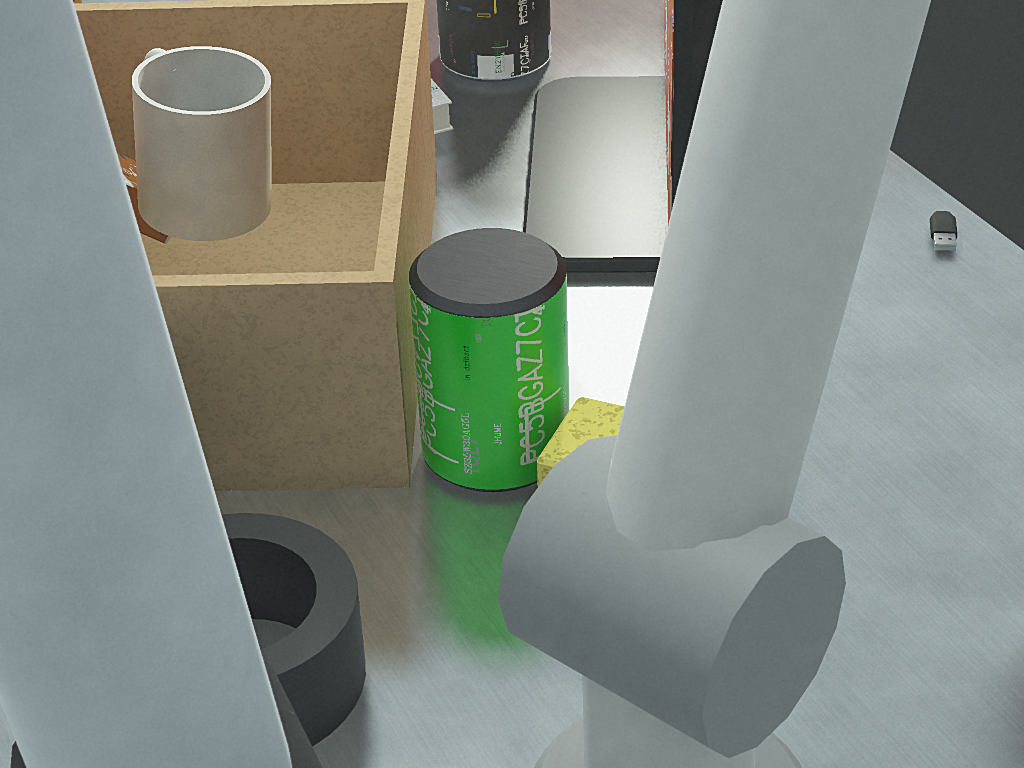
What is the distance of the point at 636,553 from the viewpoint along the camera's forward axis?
70.3cm

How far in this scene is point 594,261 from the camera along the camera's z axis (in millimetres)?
1156

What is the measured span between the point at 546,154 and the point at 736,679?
1.987ft

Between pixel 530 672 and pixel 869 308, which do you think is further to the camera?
pixel 869 308

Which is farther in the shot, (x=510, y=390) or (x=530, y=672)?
(x=510, y=390)

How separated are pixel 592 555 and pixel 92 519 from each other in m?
0.231

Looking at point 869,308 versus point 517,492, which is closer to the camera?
point 517,492

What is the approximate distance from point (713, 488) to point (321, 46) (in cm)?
58.2

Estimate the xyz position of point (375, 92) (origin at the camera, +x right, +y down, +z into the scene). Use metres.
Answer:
(-0.080, -0.170, 1.211)

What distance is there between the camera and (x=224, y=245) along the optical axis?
1.194 m

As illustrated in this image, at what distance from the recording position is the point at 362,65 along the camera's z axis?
47.28 inches

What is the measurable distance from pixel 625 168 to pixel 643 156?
0.058ft

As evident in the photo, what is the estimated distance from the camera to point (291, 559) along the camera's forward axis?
906 millimetres

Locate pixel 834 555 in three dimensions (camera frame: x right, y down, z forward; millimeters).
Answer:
(112, 60, 722)

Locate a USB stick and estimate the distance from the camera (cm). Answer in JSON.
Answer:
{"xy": [943, 231], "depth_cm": 117.2}

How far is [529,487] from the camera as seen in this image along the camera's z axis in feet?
3.310

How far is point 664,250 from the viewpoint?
691mm

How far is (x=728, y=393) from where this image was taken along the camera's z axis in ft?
2.226
